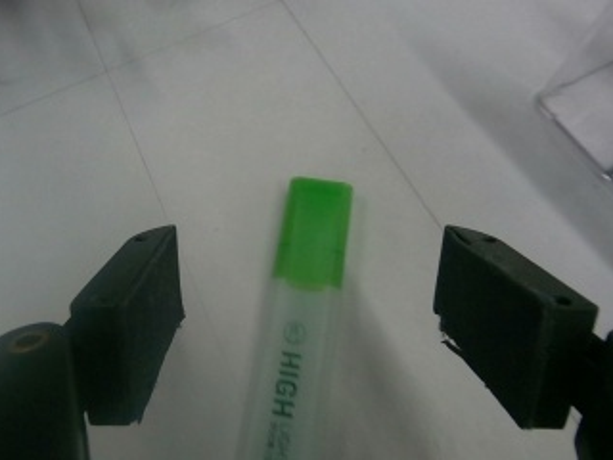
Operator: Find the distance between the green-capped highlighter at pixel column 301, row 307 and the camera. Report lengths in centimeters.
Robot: 13.6 centimeters
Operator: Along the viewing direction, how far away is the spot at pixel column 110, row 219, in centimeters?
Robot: 16.2 centimeters
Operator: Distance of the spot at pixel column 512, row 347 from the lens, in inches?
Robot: 3.1 inches
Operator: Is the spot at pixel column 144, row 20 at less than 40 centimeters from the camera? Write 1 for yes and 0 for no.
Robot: 1
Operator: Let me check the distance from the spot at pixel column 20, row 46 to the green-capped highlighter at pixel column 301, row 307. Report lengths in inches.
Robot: 7.6 inches
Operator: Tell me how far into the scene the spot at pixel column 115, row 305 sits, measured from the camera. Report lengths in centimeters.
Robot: 6.3 centimeters
